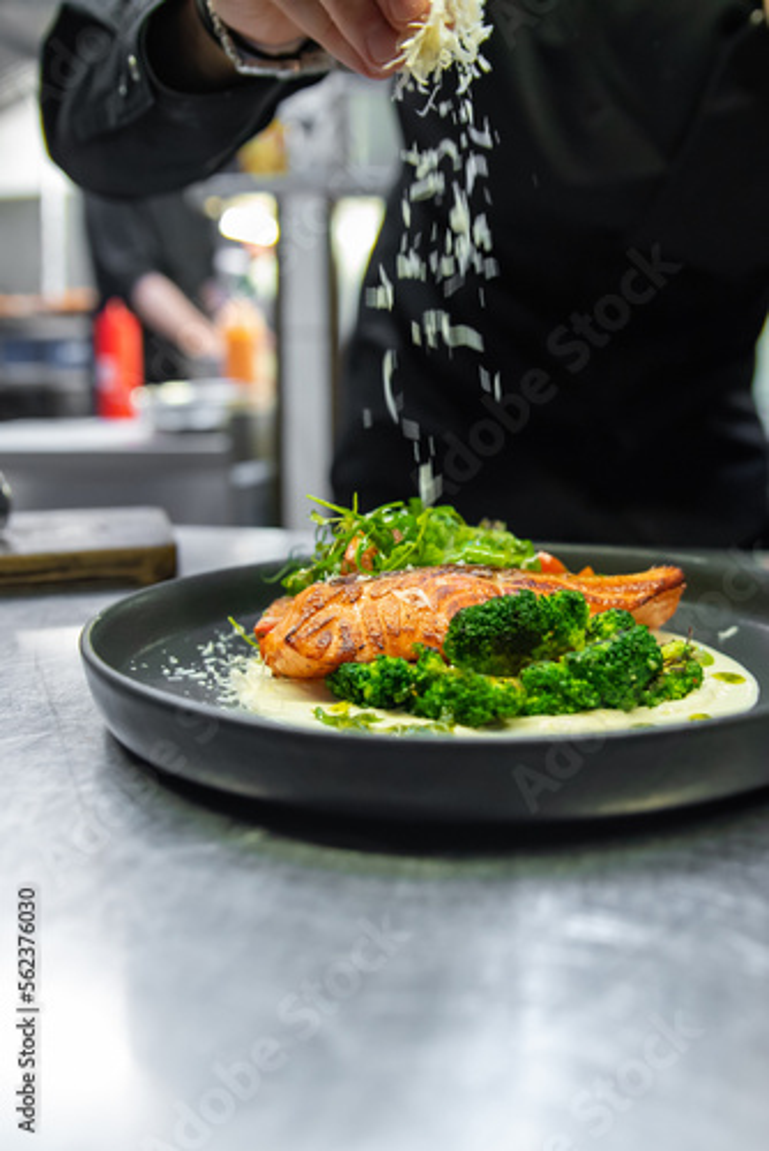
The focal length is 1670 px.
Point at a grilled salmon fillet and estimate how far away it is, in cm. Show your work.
Pixel: (427, 608)
Edge pixels: (256, 631), (680, 576)
Size in the image = sqrt((680 - 256)^2 + (631 - 576)^2) = 428 px
Physical size ≈ 16.1 cm
Depth = focal length * physical size / size in the image = 1670 * 16.1 / 428 = 62.8 cm
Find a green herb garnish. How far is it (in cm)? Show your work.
Pixel: (404, 542)
Edge pixels: (282, 574), (530, 542)
Size in the image = sqrt((530 - 282)^2 + (574 - 542)^2) = 250 px
Physical size ≈ 10.5 cm
Depth = focal length * physical size / size in the image = 1670 * 10.5 / 250 = 70.1 cm
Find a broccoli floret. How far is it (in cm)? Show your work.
Pixel: (429, 689)
Edge pixels: (330, 675), (521, 703)
Size in the image = sqrt((521 - 330)^2 + (703 - 675)^2) = 193 px
Physical size ≈ 6.6 cm
Depth = focal length * physical size / size in the image = 1670 * 6.6 / 193 = 57.1 cm
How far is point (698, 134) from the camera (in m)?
0.832
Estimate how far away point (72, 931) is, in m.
0.462
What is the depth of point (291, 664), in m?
0.609
